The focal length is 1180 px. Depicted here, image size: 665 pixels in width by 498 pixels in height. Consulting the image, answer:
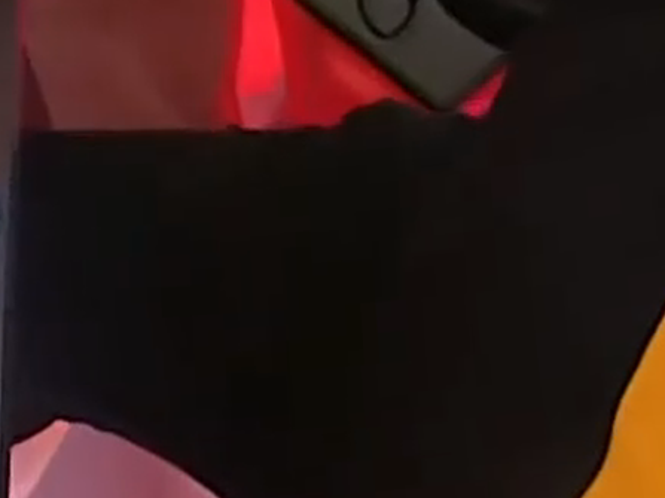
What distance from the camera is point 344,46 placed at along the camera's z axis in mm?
688

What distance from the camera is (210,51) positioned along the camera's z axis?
49.62 inches

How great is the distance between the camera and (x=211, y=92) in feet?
4.236

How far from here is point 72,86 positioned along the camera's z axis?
1.215 meters

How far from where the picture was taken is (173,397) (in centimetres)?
61.1

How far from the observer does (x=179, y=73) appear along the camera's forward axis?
1261 mm
